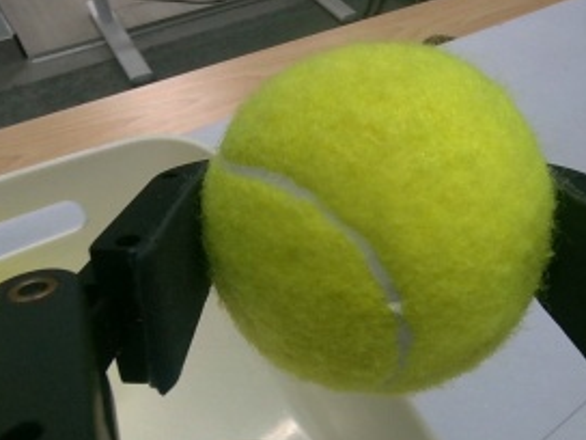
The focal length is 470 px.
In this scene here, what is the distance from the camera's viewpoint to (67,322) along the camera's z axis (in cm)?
6.9

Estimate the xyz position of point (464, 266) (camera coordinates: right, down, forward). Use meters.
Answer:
(0.028, 0.008, 0.074)

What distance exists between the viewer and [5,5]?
184.3cm

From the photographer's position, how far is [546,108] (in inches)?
15.09

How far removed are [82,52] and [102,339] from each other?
1819 mm

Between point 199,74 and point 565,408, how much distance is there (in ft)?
1.296

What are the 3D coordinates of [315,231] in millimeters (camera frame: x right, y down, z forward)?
(4, 2, 77)

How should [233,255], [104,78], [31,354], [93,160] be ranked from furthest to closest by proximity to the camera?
[104,78]
[93,160]
[233,255]
[31,354]

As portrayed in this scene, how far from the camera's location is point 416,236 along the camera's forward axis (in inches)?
2.89

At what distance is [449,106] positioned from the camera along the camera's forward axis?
7.8 cm

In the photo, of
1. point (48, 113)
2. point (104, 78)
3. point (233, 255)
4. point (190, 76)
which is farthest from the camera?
point (104, 78)

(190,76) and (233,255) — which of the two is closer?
(233,255)

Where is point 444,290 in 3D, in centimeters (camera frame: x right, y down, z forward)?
(2.5, 1.2, 7.5)

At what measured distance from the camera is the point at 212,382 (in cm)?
23.9

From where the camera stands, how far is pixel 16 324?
2.73 inches

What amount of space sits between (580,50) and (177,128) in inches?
15.54

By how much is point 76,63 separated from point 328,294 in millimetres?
1780

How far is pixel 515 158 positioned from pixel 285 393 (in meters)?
0.188

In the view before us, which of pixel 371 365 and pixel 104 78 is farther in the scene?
pixel 104 78

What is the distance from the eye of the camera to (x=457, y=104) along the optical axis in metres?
0.078

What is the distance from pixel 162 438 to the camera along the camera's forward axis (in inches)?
8.79

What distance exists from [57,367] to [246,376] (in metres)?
0.190

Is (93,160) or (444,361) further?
(93,160)
